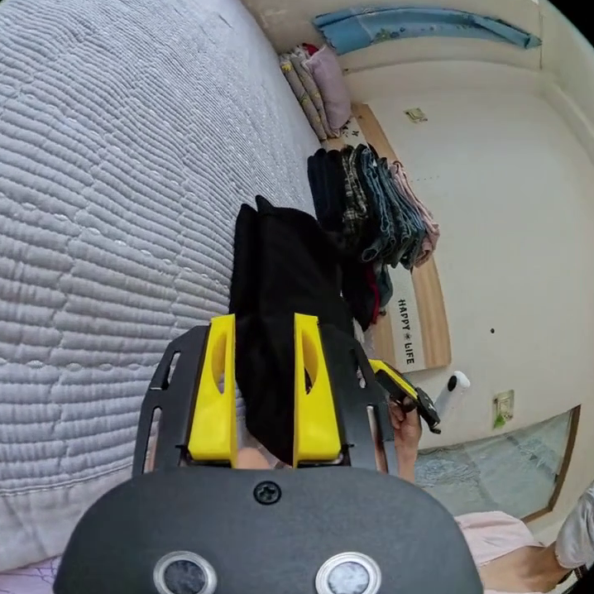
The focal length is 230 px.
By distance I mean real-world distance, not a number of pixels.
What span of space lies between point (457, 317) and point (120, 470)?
1665 millimetres

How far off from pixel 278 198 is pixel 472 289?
146.7cm

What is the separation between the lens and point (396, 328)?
4.463 ft

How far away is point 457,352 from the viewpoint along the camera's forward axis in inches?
50.18

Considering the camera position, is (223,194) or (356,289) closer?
(223,194)

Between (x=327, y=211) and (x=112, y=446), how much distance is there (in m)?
0.848

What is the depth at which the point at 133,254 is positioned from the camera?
11.9 centimetres

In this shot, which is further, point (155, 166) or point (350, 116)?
point (350, 116)

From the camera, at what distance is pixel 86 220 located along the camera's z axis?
8.9 cm

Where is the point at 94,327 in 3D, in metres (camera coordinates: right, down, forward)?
(-0.103, 0.014, 0.090)

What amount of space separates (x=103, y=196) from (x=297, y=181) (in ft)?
2.100

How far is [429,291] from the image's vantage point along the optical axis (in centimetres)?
136.0

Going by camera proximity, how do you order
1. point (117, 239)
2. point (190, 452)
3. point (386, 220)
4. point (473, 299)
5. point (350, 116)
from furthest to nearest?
point (350, 116), point (473, 299), point (386, 220), point (117, 239), point (190, 452)

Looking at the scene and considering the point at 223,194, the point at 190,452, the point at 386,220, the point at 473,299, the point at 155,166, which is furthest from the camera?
the point at 473,299

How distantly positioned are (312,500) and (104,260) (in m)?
0.141

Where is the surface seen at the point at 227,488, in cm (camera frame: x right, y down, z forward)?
(-1.5, 4.5, 4.2)

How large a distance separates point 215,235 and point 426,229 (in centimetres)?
84.3

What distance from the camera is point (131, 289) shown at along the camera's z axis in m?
0.115

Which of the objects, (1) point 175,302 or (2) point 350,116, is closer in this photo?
(1) point 175,302

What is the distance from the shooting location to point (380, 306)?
117.7 centimetres

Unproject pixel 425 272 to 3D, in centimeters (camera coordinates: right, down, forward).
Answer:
(82.9, -16.2, 138.4)

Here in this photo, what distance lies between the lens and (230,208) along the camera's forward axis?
248 millimetres

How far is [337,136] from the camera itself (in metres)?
1.629
